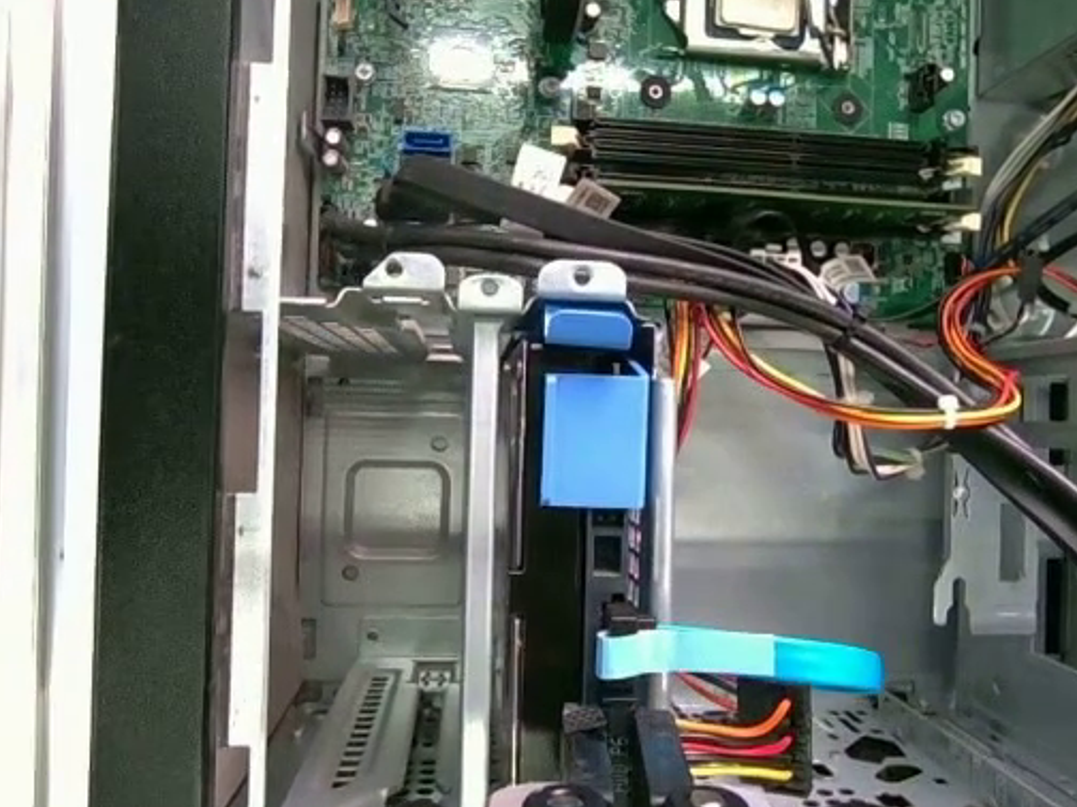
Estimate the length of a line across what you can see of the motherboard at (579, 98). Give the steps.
Real size ≈ 24.5 cm
Edges: (319, 98), (969, 98)
Size in pixels = 969 - 319 = 650 px
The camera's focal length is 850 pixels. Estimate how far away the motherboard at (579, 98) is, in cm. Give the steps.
Distance = focal length · real size / size in pixels = 850 · 24.5 / 650 = 32.0 cm
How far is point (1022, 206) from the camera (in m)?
0.332
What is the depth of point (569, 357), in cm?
16.7
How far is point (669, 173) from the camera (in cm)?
30.9
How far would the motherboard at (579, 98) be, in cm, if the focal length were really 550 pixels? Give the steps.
Distance = focal length · real size / size in pixels = 550 · 24.5 / 650 = 20.7 cm
